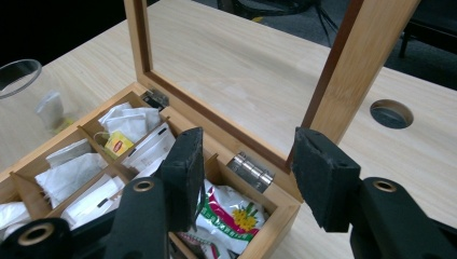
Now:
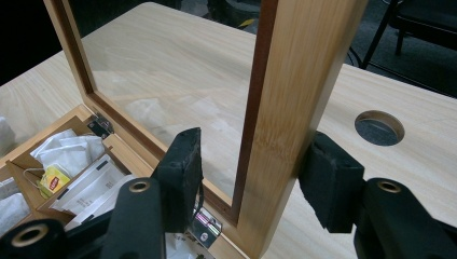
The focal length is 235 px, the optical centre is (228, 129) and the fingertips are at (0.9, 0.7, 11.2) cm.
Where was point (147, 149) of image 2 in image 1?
[205, 116]
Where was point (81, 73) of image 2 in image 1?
[142, 54]
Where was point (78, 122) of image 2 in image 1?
[134, 96]
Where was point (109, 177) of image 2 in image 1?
[166, 142]
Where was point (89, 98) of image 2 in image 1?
[147, 76]
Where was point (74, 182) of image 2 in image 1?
[140, 145]
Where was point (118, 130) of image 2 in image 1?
[175, 102]
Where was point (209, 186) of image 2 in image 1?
[264, 144]
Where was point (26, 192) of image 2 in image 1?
[100, 150]
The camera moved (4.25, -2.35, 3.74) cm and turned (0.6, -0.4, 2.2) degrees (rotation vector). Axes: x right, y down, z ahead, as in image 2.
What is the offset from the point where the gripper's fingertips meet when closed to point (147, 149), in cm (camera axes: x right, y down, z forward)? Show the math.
Same point in image 1: (205, 116)
Lens distortion: small
Corrected for the turn = (205, 116) rotated by (-0.6, 0.4, -2.2) degrees = (206, 119)
Disparity in x = 206 - 147 = 59 px
Pixels from centre = 206 - 228 = -22 px
Depth = (focal length * move right - pixels from centre * move ahead) / disparity = (235 * 4.25 - (-22) * 3.74) / 59 = (998.75 - (-82.28)) / 59 = 1081.03 / 59 = 18.3 cm
Right of the camera = (x - centre x) * depth / focal length = (147 - 228) * 18.3 / 235 = -6.3 cm
Down from the camera = (y - centre y) * depth / focal length = (149 - 129) * 18.3 / 235 = 1.6 cm
From the fingertips = (right, down, depth) - fingertips = (-6.3, 1.6, 18.3) - (0.9, 0.7, 11.2) = (-7.2, 0.9, 7.1) cm
If I closed now, would that point be between the fingertips? no
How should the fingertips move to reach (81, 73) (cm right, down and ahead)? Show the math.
Same point in image 1: (142, 54)
Lens distortion: small
Corrected for the turn = (142, 54) rotated by (-0.6, 0.4, -2.2) degrees = (141, 60)
Disparity in x = 141 - 81 = 60 px
Pixels from centre = 141 - 228 = -87 px
Depth = (focal length * move right - pixels from centre * move ahead) / disparity = (235 * 4.25 - (-87) * 3.74) / 60 = (998.75 - (-325.38)) / 60 = 1324.13 / 60 = 22.1 cm
Right of the camera = (x - centre x) * depth / focal length = (81 - 228) * 22.1 / 235 = -13.8 cm
Down from the camera = (y - centre y) * depth / focal length = (73 - 129) * 22.1 / 235 = -5.3 cm
From the fingertips = (right, down, depth) - fingertips = (-13.8, -5.3, 22.1) - (0.9, 0.7, 11.2) = (-14.7, -6.0, 10.9) cm
If I closed now, would that point be between the fingertips? no
